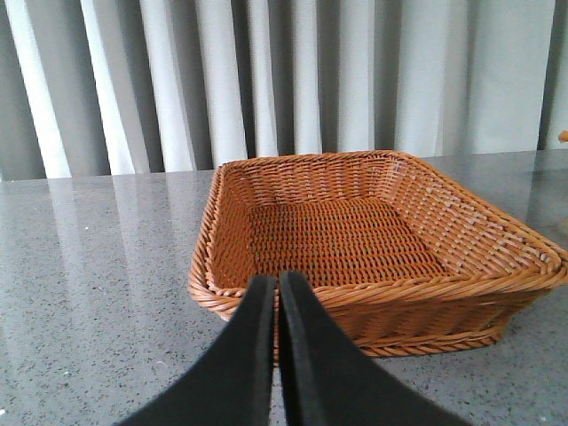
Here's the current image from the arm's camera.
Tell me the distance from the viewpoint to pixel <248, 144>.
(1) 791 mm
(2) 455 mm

1

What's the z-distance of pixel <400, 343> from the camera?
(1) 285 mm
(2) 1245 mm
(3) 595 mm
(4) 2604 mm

1

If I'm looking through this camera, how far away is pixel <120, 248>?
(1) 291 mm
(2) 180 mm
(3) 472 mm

3

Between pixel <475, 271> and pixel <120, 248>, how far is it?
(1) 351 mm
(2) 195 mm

1

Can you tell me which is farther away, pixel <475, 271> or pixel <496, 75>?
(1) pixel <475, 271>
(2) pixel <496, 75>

2

